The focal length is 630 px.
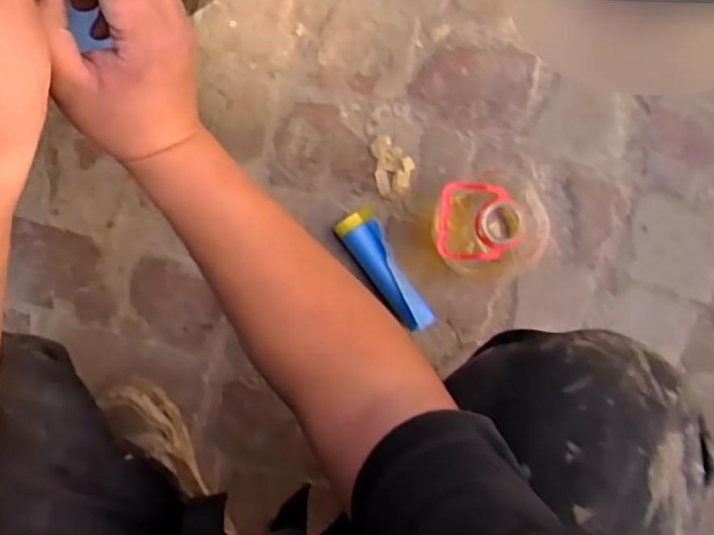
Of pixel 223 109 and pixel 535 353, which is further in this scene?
pixel 223 109

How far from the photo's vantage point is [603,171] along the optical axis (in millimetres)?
772

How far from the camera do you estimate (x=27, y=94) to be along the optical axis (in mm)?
314

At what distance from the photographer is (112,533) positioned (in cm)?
47.9

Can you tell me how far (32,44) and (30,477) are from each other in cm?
29.6

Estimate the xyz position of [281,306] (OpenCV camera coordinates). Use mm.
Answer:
(-48, 25, 403)

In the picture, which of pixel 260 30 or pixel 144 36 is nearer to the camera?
pixel 144 36

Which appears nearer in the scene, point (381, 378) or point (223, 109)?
point (381, 378)

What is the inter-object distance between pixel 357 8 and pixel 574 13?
26.4cm

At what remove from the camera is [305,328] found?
397 mm

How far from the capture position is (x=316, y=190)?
796mm

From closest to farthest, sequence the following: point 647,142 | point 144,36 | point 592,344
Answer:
point 144,36 < point 592,344 < point 647,142

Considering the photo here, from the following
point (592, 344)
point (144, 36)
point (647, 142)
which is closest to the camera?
point (144, 36)

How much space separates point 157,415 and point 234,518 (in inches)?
6.73

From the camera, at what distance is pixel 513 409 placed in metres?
0.388

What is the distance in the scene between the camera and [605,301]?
0.774 metres

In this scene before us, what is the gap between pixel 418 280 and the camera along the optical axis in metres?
0.799

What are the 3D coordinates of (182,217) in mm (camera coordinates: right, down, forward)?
(-112, -32, 416)

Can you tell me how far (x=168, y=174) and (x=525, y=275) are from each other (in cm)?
50.4

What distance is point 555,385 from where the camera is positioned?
15.11 inches

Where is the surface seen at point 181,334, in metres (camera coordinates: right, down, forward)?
(-0.227, 0.087, 0.833)

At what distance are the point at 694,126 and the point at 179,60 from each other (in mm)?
643

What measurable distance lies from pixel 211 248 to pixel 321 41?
0.458 meters
